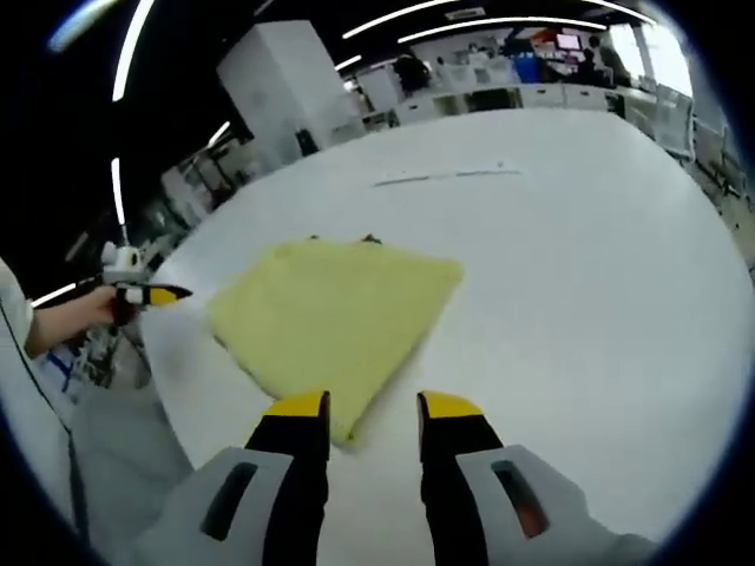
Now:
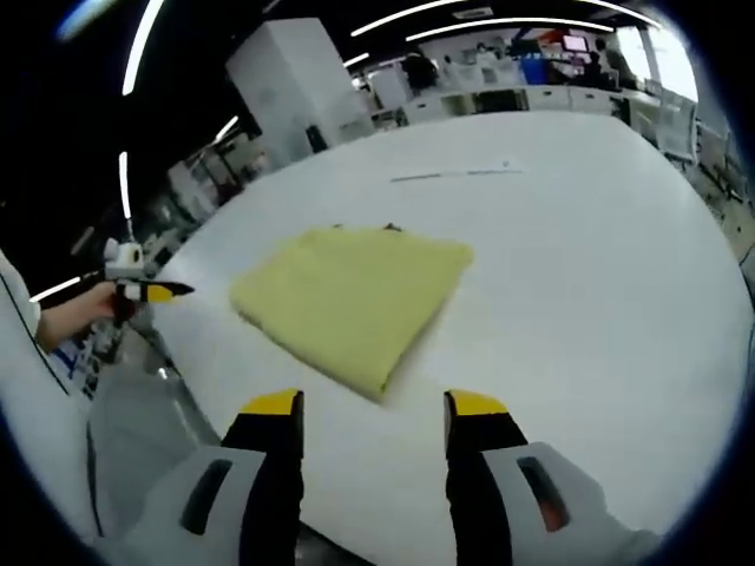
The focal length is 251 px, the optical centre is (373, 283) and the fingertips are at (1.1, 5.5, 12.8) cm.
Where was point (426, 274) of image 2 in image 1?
[408, 295]
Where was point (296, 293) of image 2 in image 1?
[267, 313]
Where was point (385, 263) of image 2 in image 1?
[362, 281]
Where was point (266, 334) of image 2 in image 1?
[234, 359]
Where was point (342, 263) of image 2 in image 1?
[317, 280]
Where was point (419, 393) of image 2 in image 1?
[404, 425]
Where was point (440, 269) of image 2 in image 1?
[425, 289]
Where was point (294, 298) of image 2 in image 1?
[264, 320]
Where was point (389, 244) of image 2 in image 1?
[369, 258]
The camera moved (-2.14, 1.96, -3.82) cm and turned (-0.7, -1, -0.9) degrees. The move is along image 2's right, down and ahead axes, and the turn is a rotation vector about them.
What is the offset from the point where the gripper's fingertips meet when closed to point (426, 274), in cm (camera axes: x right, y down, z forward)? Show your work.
Same point in image 1: (408, 295)
Lens distortion: small
With the camera's turn undone = (408, 295) rotated by (0.7, 1, 0.9) degrees = (412, 293)
Parallax in y = 293 − 274 = 19 px
Pixels from centre = 293 − 283 = 10 px
Depth = (focal length × move down − pixels from centre × move ahead) / parallax = (251 × 1.96 − 10 × (-3.82)) / 19 = (491.96 − (-38.2)) / 19 = 530.16 / 19 = 27.9 cm
Right of the camera = (x − centre x) × depth / focal length = (426 − 373) × 27.9 / 251 = 5.9 cm
Down from the camera = (y − centre y) × depth / focal length = (274 − 283) × 27.9 / 251 = -1.0 cm
Offset = (right, down, depth) − fingertips = (5.9, -1.0, 27.9) − (1.1, 5.5, 12.8) = (4.8, -6.5, 15.1) cm
Between the fingers? no
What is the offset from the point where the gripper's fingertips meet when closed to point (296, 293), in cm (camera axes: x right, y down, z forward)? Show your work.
Same point in image 1: (267, 313)
Lens distortion: too large to triangulate
Depth by eye ≈ 34.5 cm
Right of the camera ≈ -10.9 cm
Down from the camera ≈ 1.3 cm
Offset = (right, down, depth) − fingertips = (-10.9, 1.3, 34.5) − (1.1, 5.5, 12.8) = (-12.0, -4.2, 21.7) cm
Between the fingers? no
